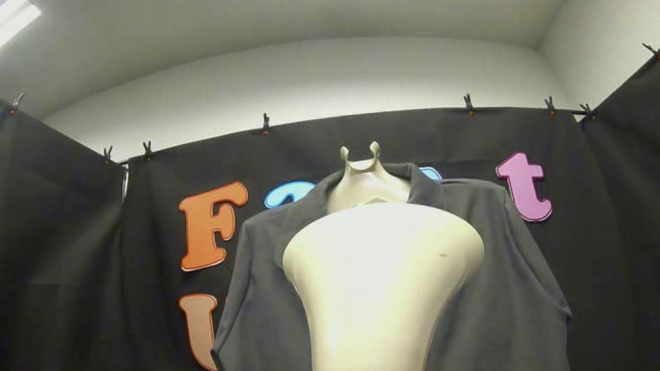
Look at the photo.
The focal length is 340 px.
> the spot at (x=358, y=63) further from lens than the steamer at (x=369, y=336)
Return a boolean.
True
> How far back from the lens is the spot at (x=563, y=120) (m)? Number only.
1.134
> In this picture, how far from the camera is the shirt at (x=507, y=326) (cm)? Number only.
31.5
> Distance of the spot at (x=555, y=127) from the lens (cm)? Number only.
112.2
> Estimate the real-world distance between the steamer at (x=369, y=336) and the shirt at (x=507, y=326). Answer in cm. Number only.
31.4
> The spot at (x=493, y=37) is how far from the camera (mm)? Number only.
2300
